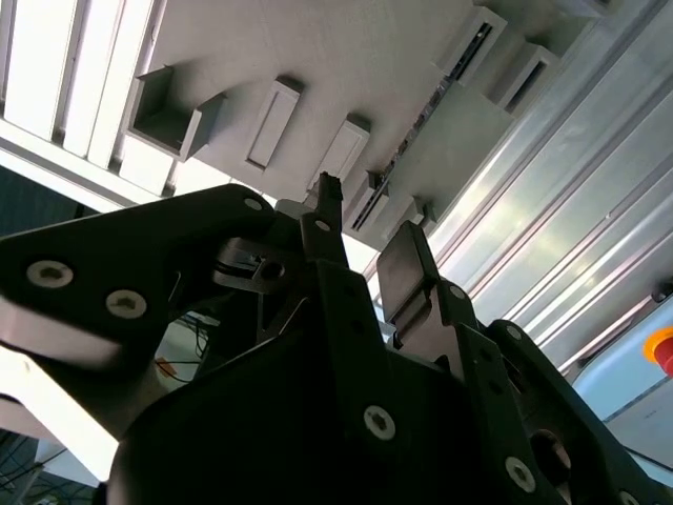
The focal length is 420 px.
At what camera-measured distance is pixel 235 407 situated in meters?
0.065

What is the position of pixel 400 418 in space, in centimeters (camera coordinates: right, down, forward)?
(1.1, 2.8, 6.9)

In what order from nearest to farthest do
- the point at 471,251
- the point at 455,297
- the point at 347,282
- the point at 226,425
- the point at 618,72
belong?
the point at 226,425 → the point at 347,282 → the point at 455,297 → the point at 618,72 → the point at 471,251

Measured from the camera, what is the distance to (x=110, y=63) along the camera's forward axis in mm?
255

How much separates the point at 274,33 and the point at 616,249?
10.80 inches

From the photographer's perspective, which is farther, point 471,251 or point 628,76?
point 471,251

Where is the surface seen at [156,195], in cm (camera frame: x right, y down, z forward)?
(-13.0, -3.9, 30.2)

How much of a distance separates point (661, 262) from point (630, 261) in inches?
0.87

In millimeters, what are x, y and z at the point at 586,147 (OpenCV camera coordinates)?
(159, -64, 262)

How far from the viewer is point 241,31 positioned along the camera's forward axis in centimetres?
23.4

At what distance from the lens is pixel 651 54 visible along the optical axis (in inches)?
9.14

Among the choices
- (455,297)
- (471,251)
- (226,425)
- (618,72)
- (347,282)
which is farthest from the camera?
(471,251)

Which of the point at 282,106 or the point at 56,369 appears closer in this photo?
the point at 56,369

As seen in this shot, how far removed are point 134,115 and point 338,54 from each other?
0.389 feet

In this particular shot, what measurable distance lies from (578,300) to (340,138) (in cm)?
22.7

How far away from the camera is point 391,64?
238 mm

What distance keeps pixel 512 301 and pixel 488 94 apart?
165 mm

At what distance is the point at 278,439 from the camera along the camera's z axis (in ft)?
0.209

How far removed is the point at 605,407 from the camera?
0.336 metres

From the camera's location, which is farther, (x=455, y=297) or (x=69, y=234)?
(x=455, y=297)

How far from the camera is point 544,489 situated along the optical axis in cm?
6.9

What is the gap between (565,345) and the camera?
1.141 feet

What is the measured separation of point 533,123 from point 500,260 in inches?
3.98
